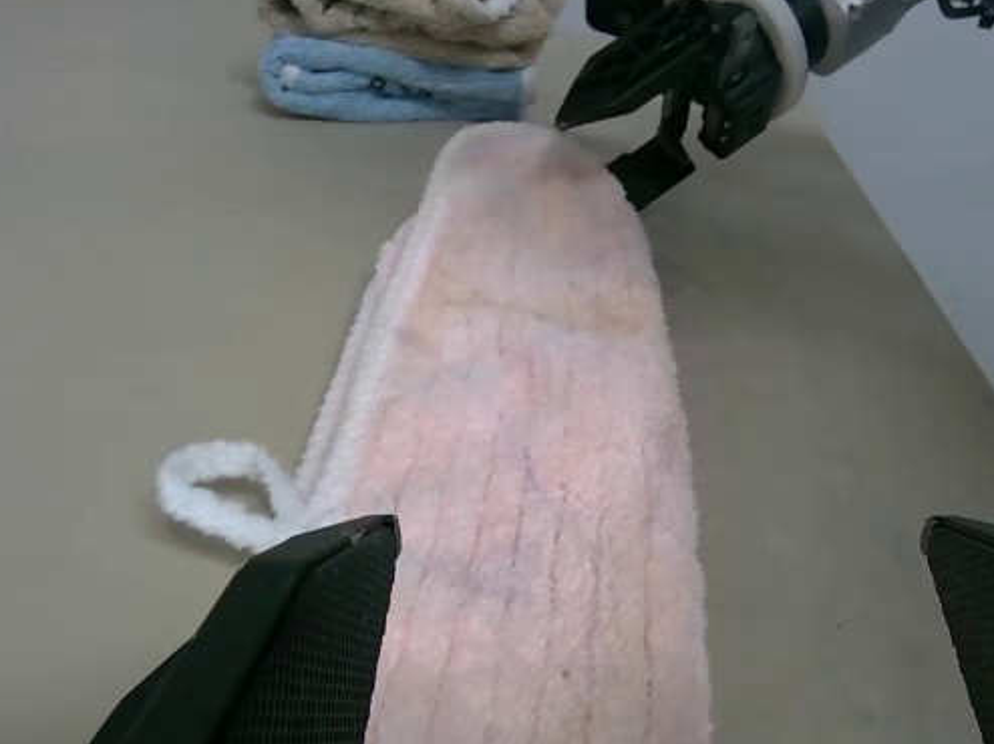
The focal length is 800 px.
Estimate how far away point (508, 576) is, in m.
0.198
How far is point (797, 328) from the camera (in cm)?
31.0
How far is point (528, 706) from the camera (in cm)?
17.2
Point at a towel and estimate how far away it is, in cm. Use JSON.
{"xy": [312, 77], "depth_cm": 39.9}
